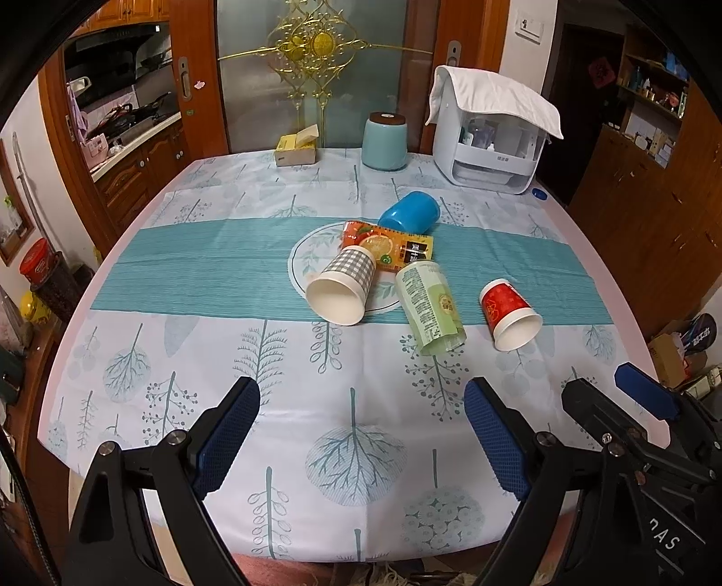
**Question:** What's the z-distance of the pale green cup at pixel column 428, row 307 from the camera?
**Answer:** 30.1 cm

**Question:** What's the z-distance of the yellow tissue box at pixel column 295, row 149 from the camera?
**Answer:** 59.5 cm

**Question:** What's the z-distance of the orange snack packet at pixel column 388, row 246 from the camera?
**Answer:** 36.4 cm

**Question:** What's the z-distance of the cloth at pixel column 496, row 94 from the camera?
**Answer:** 40.5 cm

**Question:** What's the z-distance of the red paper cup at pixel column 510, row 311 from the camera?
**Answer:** 29.8 cm

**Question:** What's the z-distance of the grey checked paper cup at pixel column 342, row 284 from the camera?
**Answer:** 29.7 cm

